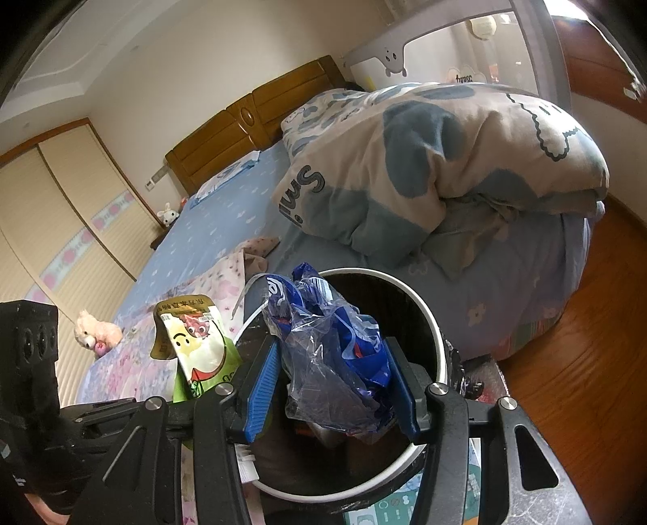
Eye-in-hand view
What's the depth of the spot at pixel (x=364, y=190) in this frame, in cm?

about 31.7 centimeters

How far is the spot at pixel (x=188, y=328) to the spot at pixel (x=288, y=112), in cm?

about 216.5 centimeters

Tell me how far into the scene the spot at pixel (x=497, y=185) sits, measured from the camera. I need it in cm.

about 24.2 centimeters

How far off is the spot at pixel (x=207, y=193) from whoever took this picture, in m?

about 1.677 meters

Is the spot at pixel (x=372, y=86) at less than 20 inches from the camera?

no

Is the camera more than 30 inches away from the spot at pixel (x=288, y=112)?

yes

